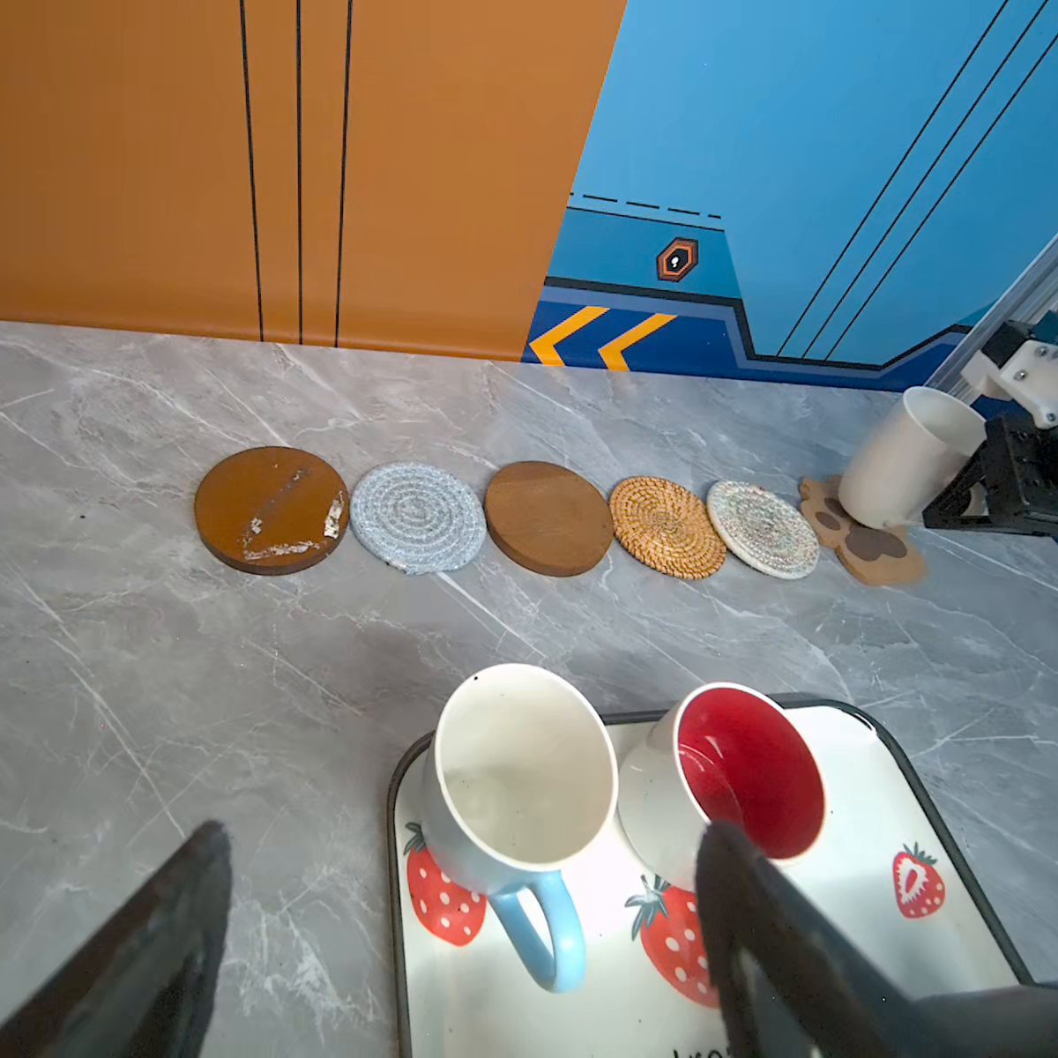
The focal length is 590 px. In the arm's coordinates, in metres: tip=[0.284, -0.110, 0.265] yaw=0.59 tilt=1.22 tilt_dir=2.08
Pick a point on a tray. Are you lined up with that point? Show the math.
Tray: pixel (473, 1004)
Where the gripper would land if lowered straight down: (342, 1022)
Gap right in the image ≈ 0.061 m
Gap up in the image ≈ 0.006 m
Image right, in the arm's axes = (cos(yaw), sin(yaw)) = (cos(0.59), sin(0.59)) = (0.831, 0.556)
Image up, in the arm's axes = (-sin(yaw), cos(yaw)) = (-0.556, 0.831)
Move = gap right × image right + gap up × image up = 0.061 × (0.831, 0.556) + 0.006 × (-0.556, 0.831) = (0.047, 0.039) m
New position = tip + move = (0.284, -0.110) + (0.047, 0.039) = (0.331, -0.071) m
Distance to move = √(0.047² + 0.039²) = 0.061 m
Lined up (within 0.02 m)? 0.061 ≥ 0.02, so no
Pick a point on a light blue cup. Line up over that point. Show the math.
Light blue cup: pixel (519, 769)
Where the gripper would land if lowered straight down: (342, 1022)
Gap right in the image ≈ 0.080 m
Gap up in the image ≈ 0.102 m
Image right, in the arm's axes = (cos(yaw), sin(yaw)) = (cos(0.59), sin(0.59)) = (0.831, 0.556)
Image up, in the arm's axes = (-sin(yaw), cos(yaw)) = (-0.556, 0.831)
Move = gap right × image right + gap up × image up = 0.080 × (0.831, 0.556) + 0.102 × (-0.556, 0.831) = (0.010, 0.129) m
New position = tip + move = (0.284, -0.110) + (0.010, 0.129) = (0.294, 0.019) m
Distance to move = √(0.010² + 0.129²) = 0.129 m
Lined up to begin with (within 0.02 m)? 0.129 ≥ 0.02, so no
